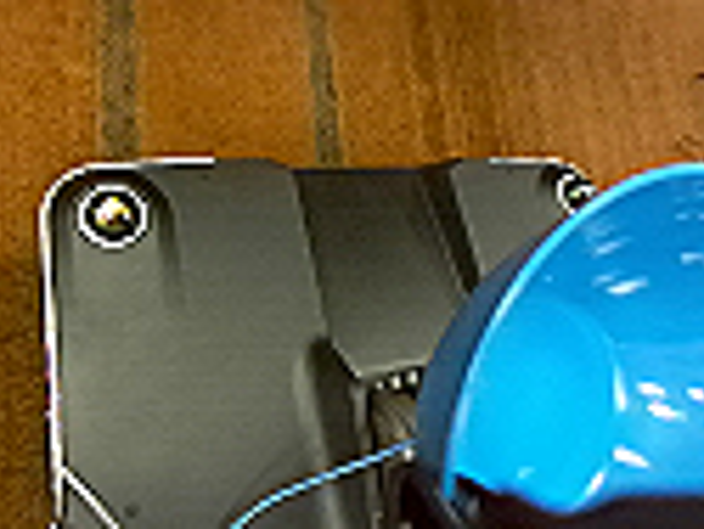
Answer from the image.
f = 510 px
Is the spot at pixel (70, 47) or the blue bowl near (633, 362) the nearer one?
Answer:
blue bowl near (633, 362)
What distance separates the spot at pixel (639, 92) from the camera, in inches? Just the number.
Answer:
48.4
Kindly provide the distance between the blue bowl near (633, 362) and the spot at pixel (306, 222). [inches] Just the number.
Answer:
15.3
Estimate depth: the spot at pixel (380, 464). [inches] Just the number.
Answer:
16.3
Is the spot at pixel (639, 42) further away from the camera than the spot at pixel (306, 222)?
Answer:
Yep
